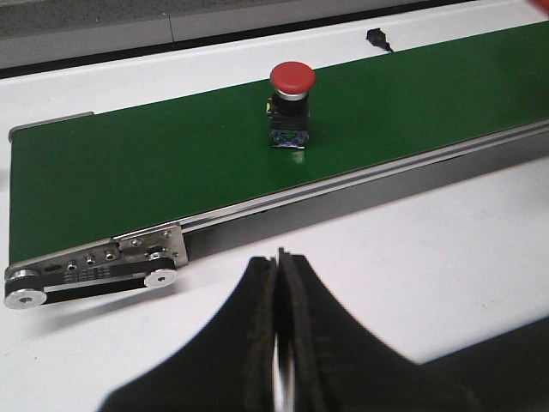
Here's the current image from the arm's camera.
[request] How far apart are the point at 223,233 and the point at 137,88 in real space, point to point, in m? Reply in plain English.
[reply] Approximately 0.252m.
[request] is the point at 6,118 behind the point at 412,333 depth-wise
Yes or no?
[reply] yes
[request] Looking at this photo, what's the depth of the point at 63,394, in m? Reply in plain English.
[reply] That's 0.327m.
